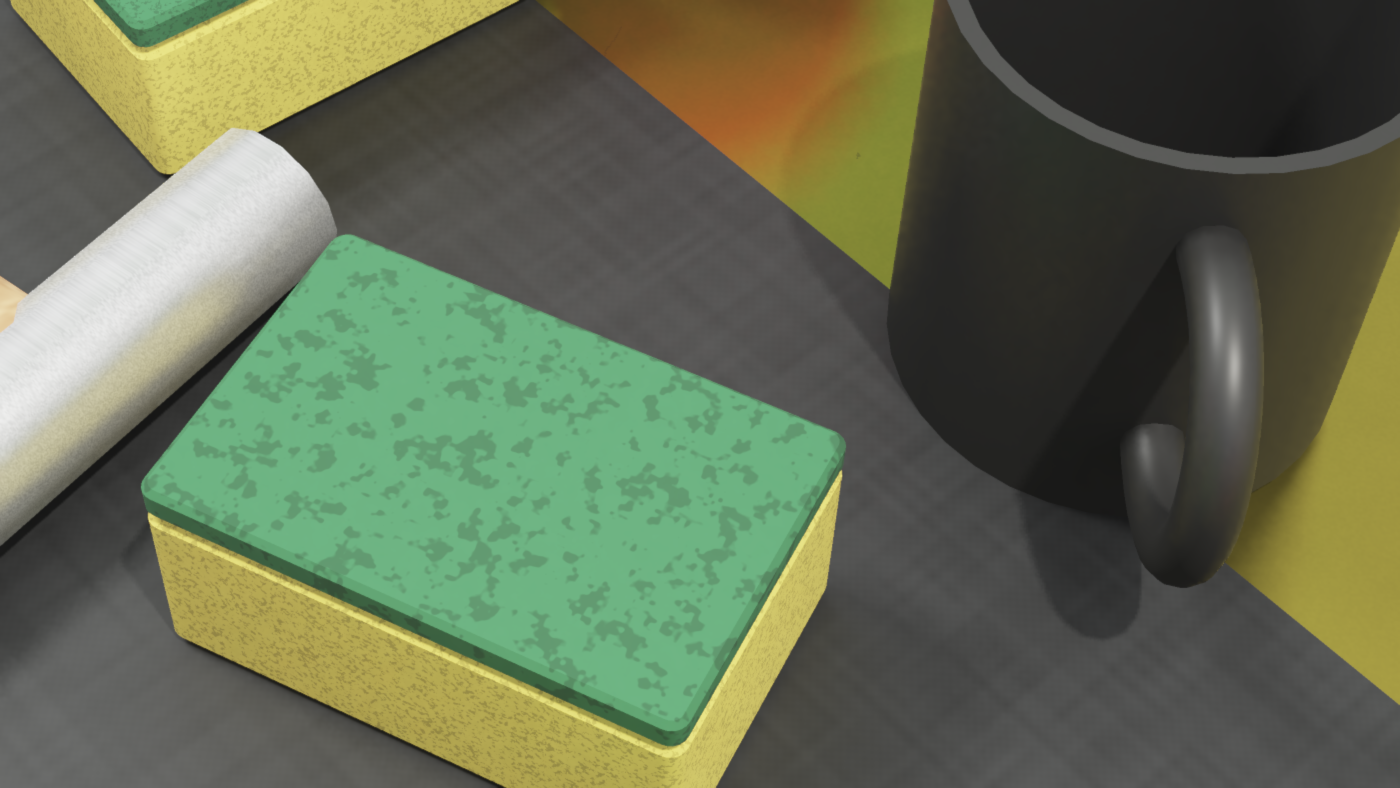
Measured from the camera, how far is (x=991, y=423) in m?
0.392

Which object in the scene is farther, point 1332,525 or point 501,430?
point 1332,525

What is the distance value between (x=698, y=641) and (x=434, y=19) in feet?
0.532

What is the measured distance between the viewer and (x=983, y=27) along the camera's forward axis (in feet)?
1.302

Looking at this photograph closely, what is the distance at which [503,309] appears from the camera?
36.8 centimetres

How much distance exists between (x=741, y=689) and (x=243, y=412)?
82 mm

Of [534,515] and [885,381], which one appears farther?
[885,381]

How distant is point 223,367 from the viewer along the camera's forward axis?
0.409 meters

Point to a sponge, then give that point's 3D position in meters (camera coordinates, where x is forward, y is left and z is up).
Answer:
(495, 530), at (0.344, 0.028, -0.019)

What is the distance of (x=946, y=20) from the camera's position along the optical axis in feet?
1.163

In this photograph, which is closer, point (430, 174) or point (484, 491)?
point (484, 491)

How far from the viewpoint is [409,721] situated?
359mm

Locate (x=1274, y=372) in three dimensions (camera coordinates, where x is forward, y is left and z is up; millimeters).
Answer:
(373, -87, 3)

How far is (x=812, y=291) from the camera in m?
0.424

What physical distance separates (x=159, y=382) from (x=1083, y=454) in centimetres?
14.5

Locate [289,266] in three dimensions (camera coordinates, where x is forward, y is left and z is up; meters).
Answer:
(0.404, 0.067, 0.021)

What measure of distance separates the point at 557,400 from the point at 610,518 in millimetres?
22

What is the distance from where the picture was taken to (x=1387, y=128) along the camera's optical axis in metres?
0.340
